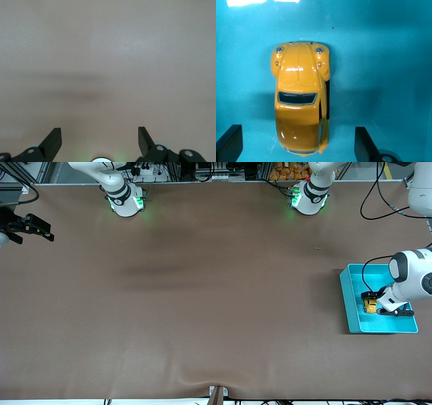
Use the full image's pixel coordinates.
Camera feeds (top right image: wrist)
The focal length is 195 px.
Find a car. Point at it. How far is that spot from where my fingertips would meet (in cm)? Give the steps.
Where the fingertips would meet: at (299, 137), depth ≈ 16.4 cm
Car: at (300, 102), depth ≈ 14.6 cm
Ahead = object depth − fingertip depth = 14.6 − 16.4 = -1.8 cm
Right of the fingertips ≈ 0.2 cm
Down from the fingertips ≈ -3.4 cm
Distance = √(ahead² + right² + down²) = √((-1.8)² + 0.2² + (-3.4)²) = 3.9 cm
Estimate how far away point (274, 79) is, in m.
0.184
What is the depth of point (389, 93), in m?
0.172
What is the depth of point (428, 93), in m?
0.167
